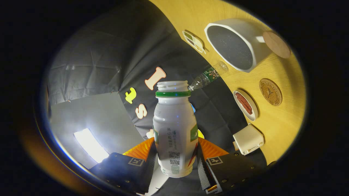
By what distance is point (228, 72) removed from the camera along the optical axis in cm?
34.3

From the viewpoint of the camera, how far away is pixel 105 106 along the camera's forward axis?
3.483ft

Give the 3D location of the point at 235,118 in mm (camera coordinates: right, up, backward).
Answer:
(502, -162, -634)

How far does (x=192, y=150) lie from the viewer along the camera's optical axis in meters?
0.10

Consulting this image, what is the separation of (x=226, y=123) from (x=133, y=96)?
3.652 ft

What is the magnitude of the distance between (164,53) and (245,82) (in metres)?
0.81

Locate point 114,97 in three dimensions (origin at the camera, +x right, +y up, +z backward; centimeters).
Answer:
(-103.6, 8.0, -123.1)

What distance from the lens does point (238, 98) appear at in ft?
1.19

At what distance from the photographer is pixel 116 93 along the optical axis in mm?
1267

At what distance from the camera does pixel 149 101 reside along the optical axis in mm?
996

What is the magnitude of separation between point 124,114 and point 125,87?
51.4 centimetres

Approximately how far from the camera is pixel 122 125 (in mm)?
1200

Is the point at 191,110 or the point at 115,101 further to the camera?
the point at 115,101

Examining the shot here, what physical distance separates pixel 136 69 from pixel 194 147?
1073 mm

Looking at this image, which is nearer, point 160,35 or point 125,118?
point 160,35

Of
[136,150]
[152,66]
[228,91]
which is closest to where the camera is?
[136,150]

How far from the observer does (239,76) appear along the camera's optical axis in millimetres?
256

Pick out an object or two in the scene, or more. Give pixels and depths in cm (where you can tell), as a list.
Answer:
- cup (237, 45)
- open bottle (174, 128): 8.3 cm
- table (283, 122)
